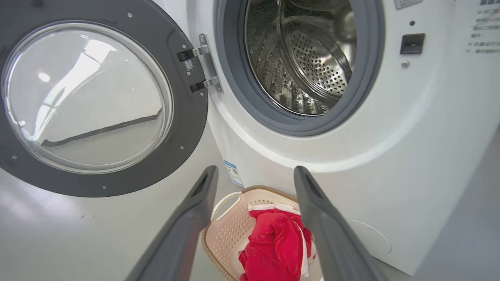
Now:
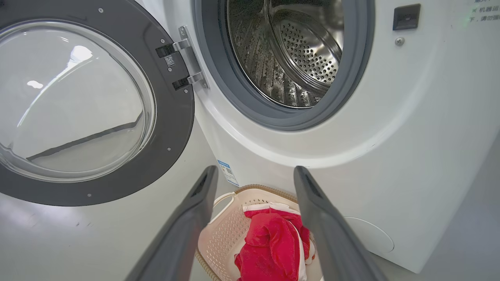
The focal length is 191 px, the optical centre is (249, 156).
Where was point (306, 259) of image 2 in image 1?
[308, 257]
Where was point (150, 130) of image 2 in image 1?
[167, 129]
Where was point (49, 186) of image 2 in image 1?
[68, 177]
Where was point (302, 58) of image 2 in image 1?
[310, 67]
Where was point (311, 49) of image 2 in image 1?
[319, 59]
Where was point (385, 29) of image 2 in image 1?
[393, 52]
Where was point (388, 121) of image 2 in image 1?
[391, 133]
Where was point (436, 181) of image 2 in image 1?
[432, 188]
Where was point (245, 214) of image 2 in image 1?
[250, 213]
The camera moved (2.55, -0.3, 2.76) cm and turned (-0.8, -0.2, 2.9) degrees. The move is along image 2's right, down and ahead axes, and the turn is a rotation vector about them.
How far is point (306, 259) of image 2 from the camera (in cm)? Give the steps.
Same point in image 1: (308, 257)
Lens distortion: small
Corrected for the turn = (308, 257) rotated by (0.8, 0.2, -2.9) degrees = (313, 251)
Shift in y = 251 - 259 = -8 px, too small to triangulate
Depth by eye ≈ 43.1 cm
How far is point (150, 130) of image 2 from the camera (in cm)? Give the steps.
Same point in image 1: (167, 129)
Lens distortion: small
Corrected for the turn = (167, 129) rotated by (0.8, 0.2, -2.9) degrees = (166, 130)
Shift in x = 166 - 150 = 16 px
Pixels from centre = 166 - 249 = -83 px
Depth = (focal length * move right - pixels from centre * move ahead) / shift = (191 * 2.55 - (-83) * 2.76) / 16 = (487.05 - (-229.08)) / 16 = 716.13 / 16 = 44.8 cm
